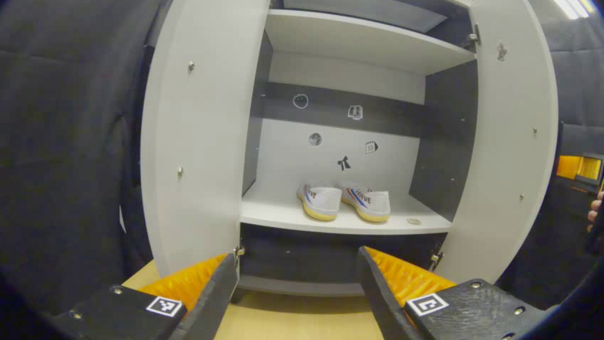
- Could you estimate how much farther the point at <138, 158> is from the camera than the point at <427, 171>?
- approximately 20.3 cm
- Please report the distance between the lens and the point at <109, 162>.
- approximately 72.6 cm
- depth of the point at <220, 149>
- approximately 29.0 cm
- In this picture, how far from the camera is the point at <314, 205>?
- approximately 48.0 cm
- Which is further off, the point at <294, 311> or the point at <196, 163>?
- the point at <294, 311>
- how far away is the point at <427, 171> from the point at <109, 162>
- approximately 121.0 cm
